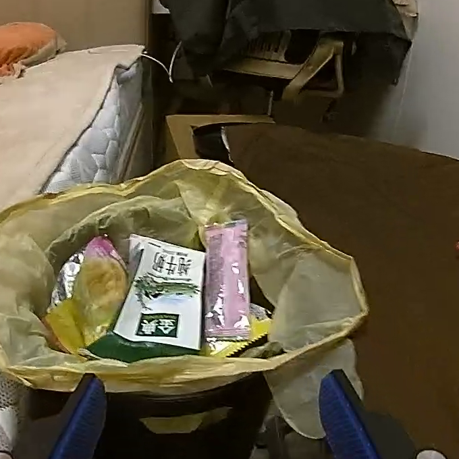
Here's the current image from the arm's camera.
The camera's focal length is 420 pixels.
1. Should a centred tool travel away from or towards the left side of the frame to grab the yellow bag at column 313, row 286?
away from
2. To reach the yellow bag at column 313, row 286 from the image centre, should the gripper move away from or towards the image's left edge?
away from
